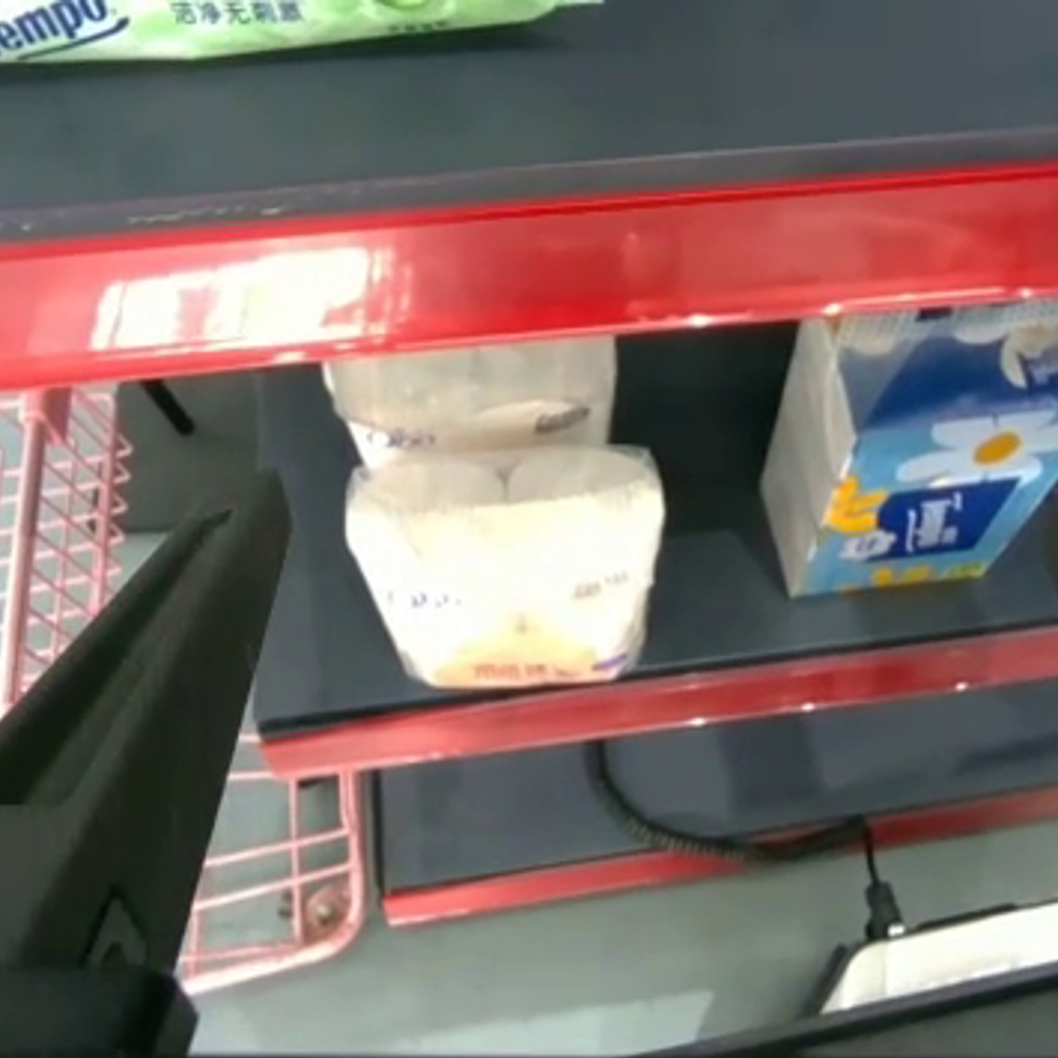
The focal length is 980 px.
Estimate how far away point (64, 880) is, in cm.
7.2
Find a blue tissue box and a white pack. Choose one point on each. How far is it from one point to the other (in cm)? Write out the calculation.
Blue tissue box: pixel (940, 412), depth: about 48.0 cm
White pack: pixel (502, 540), depth: about 49.6 cm
Difference in the image plane: about 22.7 cm
Depth difference = 49.6 - 48.0 = 1.6 cm
Total distance = sqrt(difference in the image plane^2 + depth difference^2) = sqrt(22.7^2 + 1.6^2) = 22.8 cm
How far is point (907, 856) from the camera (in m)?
1.081
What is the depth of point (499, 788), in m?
1.019
